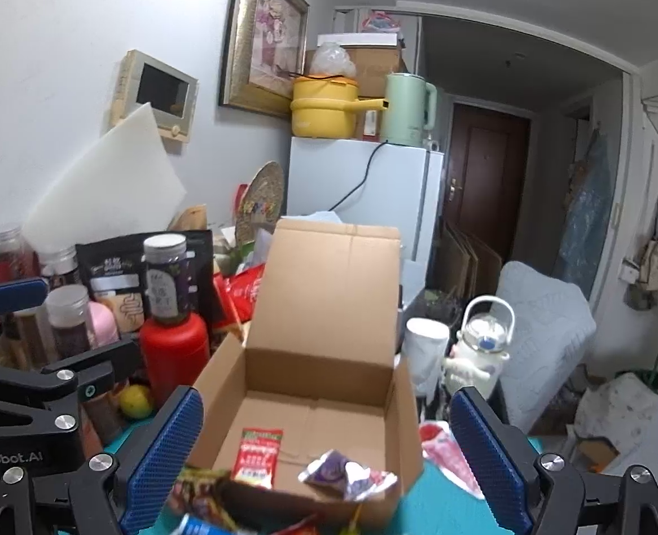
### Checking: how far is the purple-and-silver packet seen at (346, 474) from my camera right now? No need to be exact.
0.35m

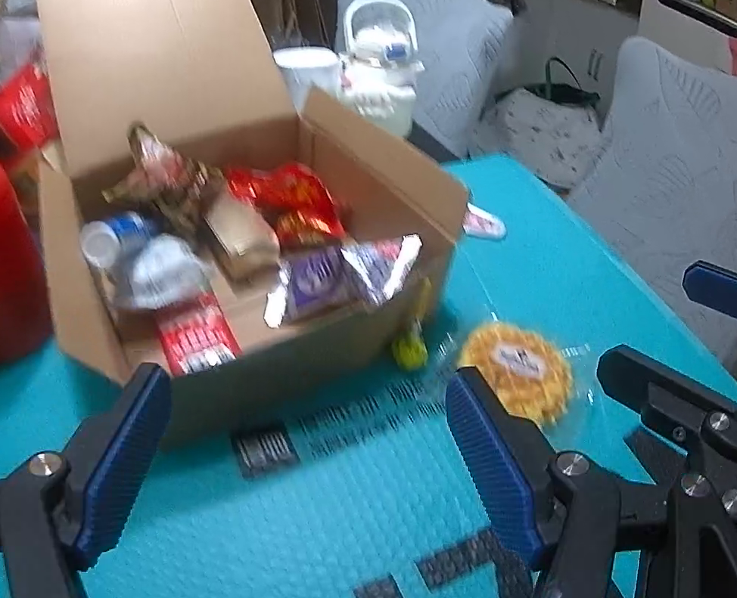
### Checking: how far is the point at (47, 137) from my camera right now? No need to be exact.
0.39m

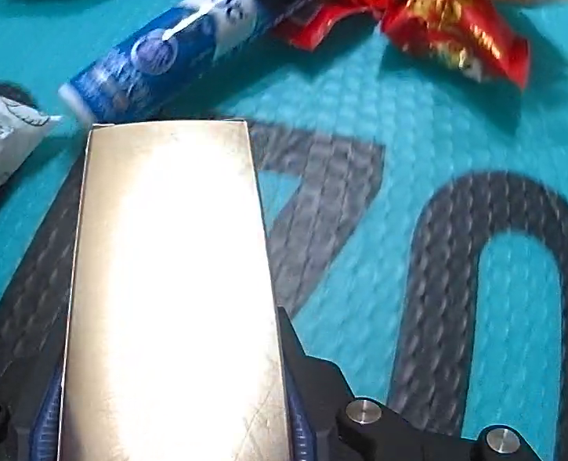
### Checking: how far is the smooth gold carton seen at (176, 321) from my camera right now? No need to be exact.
0.09m

